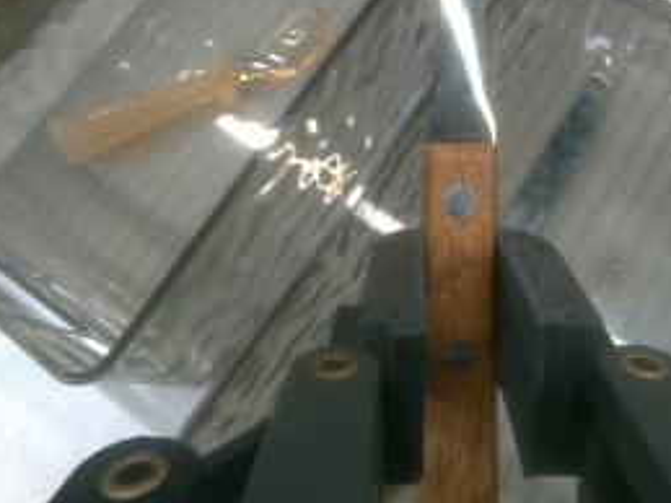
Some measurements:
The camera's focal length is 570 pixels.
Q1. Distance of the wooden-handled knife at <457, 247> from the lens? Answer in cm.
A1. Approx. 8.1 centimetres

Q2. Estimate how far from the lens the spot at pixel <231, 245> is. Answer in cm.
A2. Approx. 17.9 centimetres

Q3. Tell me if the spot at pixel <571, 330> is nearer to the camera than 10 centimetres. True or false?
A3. True

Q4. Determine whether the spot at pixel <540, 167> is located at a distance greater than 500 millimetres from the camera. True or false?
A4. False

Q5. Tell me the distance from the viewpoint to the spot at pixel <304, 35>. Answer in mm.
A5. Approx. 266 millimetres

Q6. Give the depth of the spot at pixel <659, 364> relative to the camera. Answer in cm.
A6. Approx. 6.4 centimetres

